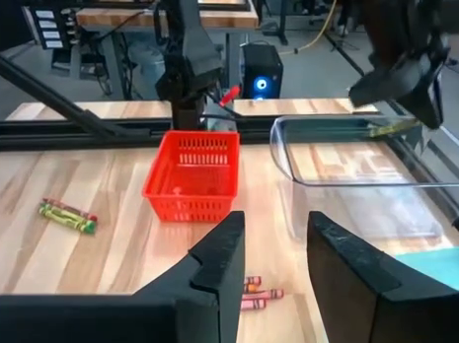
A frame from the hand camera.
1. If this photo were flipped upside down, would the yellow-green crayon at x=50, y=212 appear below the orange crayon at x=250, y=305?
yes
2. Which side of the yellow-green crayon at x=50, y=212, left or right from the camera's view, is nearer to the orange crayon at x=250, y=305 for a hand to reach in?
right
3. If something were placed exactly halfway between the orange crayon at x=250, y=305 and the yellow-green crayon at x=50, y=212, would it appear to the right of the orange crayon at x=250, y=305?
no
